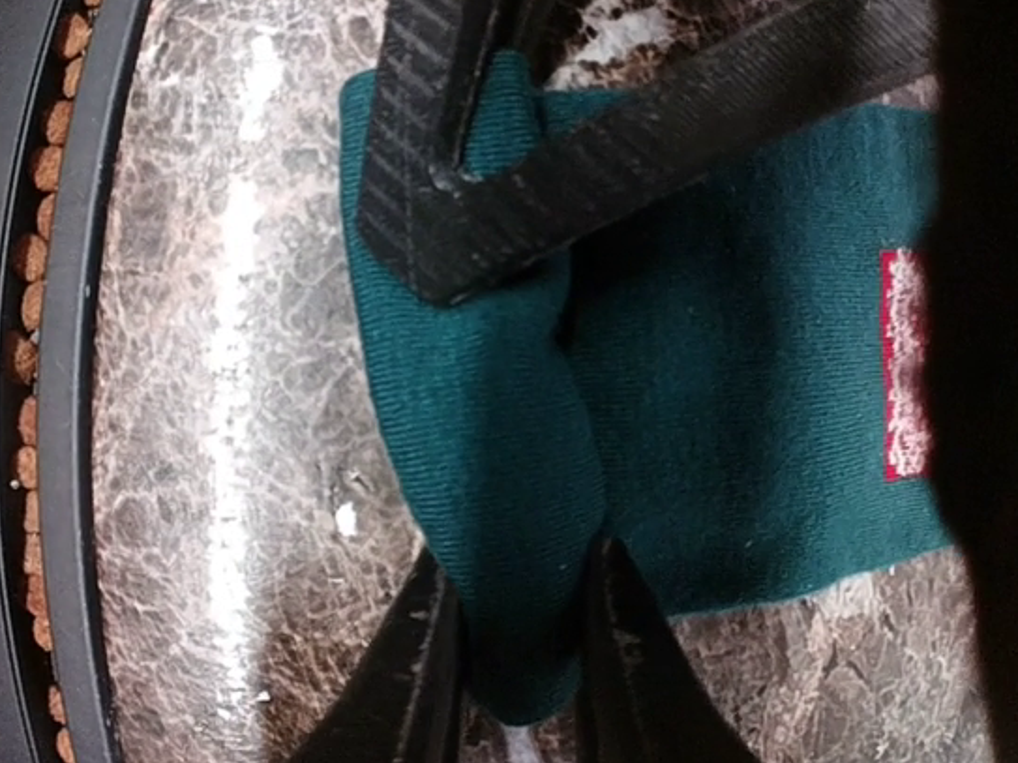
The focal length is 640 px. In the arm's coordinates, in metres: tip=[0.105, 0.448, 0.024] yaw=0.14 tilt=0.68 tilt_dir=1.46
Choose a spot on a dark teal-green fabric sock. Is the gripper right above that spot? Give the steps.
Dark teal-green fabric sock: pixel (670, 394)
Going straight down, the gripper lands at: (524, 573)
Offset right in the image ≈ 0.024 m
Offset up in the image ≈ 0.023 m
Image right, in the arm's axes = (cos(yaw), sin(yaw)) = (cos(0.14), sin(0.14)) = (0.990, 0.140)
Image up, in the arm's axes = (-sin(yaw), cos(yaw)) = (-0.140, 0.990)
Move = offset right * image right + offset up * image up = 0.024 * (0.990, 0.140) + 0.023 * (-0.140, 0.990) = (0.021, 0.026) m
Target = tip + move = (0.105, 0.448) + (0.021, 0.026) = (0.126, 0.474) m
Distance to move = sqrt(0.021^2 + 0.026^2) = 0.033 m
Lined up (within 0.02 m)? 0.033 >= 0.02, so no
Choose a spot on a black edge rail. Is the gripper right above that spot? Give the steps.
Black edge rail: pixel (87, 179)
Going straight down, the gripper lands at: (524, 573)
Offset right in the image ≈ -0.069 m
Offset up in the image ≈ 0.056 m
Image right, in the arm's axes = (cos(yaw), sin(yaw)) = (cos(0.14), sin(0.14)) = (0.990, 0.140)
Image up, in the arm's axes = (-sin(yaw), cos(yaw)) = (-0.140, 0.990)
Move = offset right * image right + offset up * image up = -0.069 * (0.990, 0.140) + 0.056 * (-0.140, 0.990) = (-0.076, 0.046) m
Target = tip + move = (0.105, 0.448) + (-0.076, 0.046) = (0.029, 0.494) m
Distance to move = sqrt((-0.076)^2 + 0.046^2) = 0.089 m
Lined up (within 0.02 m)? 0.089 >= 0.02, so no
